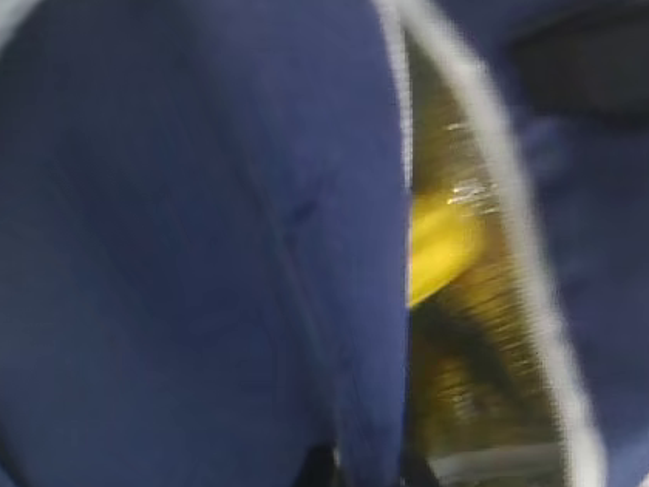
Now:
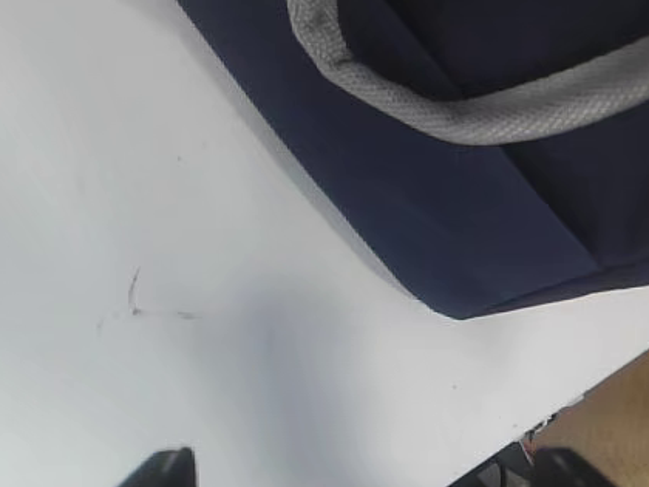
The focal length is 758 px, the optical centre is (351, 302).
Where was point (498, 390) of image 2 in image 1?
out of view
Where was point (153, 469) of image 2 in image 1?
on the gripper
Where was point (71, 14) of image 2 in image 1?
out of view
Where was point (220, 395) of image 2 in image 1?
out of view
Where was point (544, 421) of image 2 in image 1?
out of view
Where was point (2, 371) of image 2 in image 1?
out of view
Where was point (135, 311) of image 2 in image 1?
out of view
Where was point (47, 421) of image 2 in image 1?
out of view
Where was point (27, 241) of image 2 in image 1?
out of view
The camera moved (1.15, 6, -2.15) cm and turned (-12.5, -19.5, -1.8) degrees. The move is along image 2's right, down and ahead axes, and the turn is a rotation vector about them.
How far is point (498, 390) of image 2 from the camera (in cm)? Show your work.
In image 1: out of view, so can't triangulate
Estimated depth ≈ 39.0 cm
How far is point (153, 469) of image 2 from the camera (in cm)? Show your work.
In image 1: it moves with the camera, so can't triangulate
Estimated depth ≈ 10.7 cm
